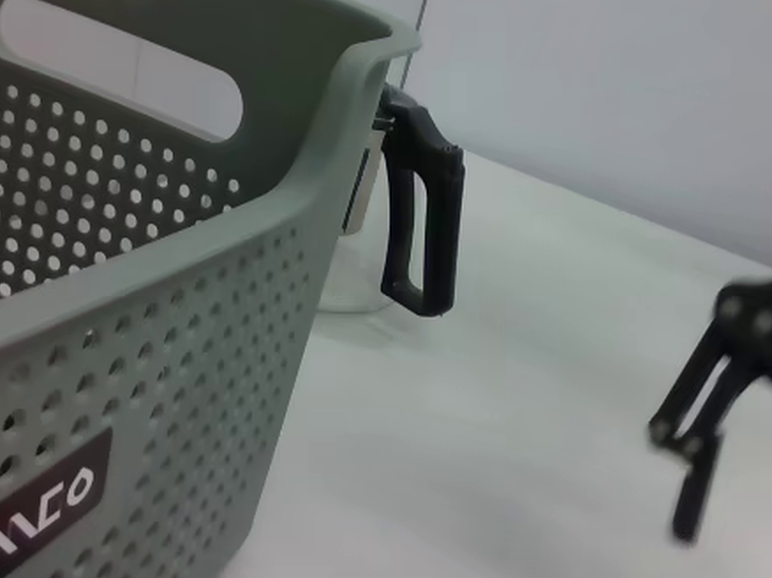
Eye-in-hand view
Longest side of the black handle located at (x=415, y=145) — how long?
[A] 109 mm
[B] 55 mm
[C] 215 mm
[A]
